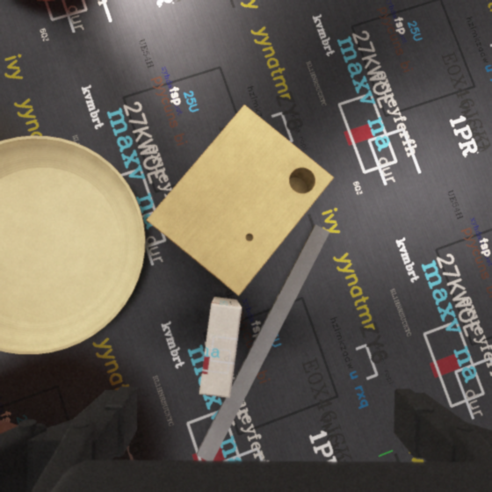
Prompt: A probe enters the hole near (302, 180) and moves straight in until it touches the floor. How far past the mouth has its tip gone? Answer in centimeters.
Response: 2

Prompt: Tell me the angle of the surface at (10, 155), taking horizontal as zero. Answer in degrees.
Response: 27

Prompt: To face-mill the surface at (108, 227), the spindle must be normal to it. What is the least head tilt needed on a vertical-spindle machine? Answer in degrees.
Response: 0

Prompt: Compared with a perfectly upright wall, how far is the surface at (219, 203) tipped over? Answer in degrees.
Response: 90

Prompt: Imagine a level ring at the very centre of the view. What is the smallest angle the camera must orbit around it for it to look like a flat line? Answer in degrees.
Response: 85

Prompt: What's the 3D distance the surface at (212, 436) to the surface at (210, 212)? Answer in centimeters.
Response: 14

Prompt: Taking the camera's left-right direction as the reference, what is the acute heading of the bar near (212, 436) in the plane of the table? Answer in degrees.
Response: 62

